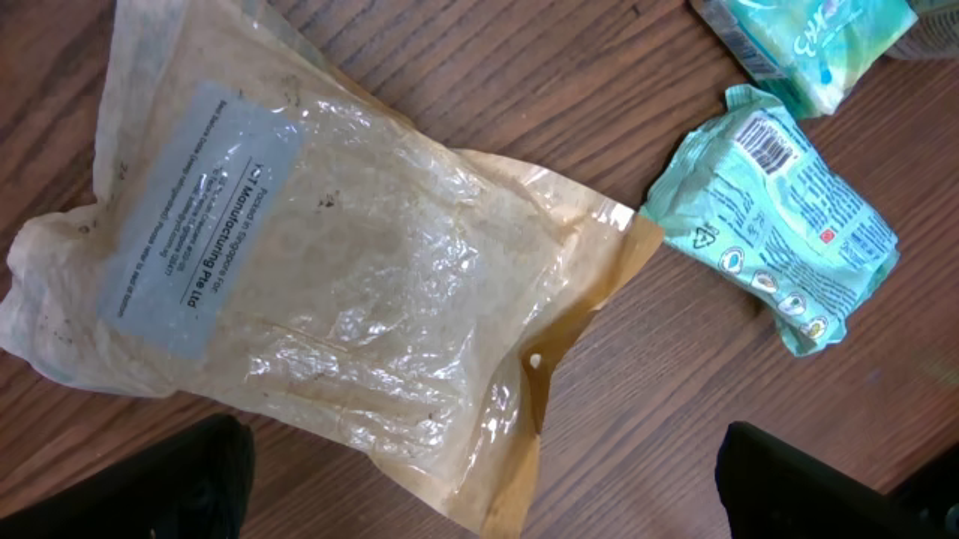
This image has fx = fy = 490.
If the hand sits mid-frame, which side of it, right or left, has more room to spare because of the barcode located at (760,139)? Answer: left
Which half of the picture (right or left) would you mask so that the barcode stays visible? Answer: left
